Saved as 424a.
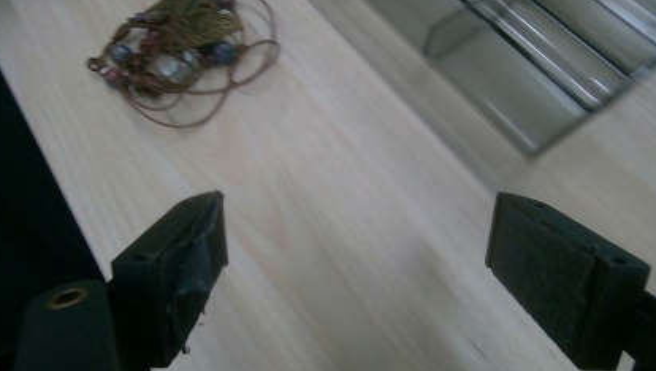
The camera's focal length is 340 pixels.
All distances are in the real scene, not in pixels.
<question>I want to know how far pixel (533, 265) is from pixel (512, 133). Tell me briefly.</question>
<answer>~8.2 cm</answer>
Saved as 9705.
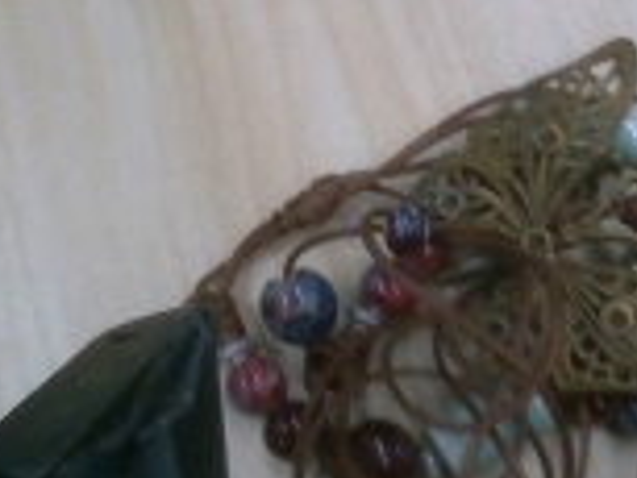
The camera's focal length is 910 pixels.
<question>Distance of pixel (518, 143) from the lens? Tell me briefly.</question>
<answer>Looks like 11.6 cm.</answer>
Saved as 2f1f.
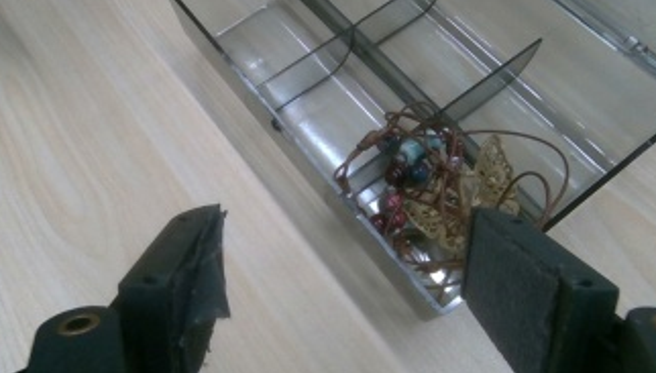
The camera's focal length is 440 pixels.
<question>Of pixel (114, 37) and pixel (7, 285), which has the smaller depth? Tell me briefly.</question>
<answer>Pixel (7, 285), it seems.</answer>
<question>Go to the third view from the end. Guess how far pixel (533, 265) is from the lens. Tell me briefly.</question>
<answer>Approximately 7.9 cm.</answer>
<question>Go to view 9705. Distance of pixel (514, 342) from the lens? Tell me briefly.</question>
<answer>I'd say 10.8 cm.</answer>
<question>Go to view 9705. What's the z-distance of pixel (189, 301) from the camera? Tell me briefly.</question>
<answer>Somewhere near 12.8 cm.</answer>
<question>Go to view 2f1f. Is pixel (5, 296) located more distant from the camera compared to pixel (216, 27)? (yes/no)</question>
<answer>No.</answer>
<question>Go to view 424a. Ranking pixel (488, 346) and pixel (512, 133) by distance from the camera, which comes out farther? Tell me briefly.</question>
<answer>Pixel (512, 133) is further away.</answer>
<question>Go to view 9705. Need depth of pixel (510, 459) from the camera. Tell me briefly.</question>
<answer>11.1 cm, roughly.</answer>
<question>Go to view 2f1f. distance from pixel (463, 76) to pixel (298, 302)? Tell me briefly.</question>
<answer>I'd say 13.5 cm.</answer>
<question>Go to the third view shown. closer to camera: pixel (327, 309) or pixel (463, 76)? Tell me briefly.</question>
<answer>Pixel (327, 309) is nearer the lens.</answer>
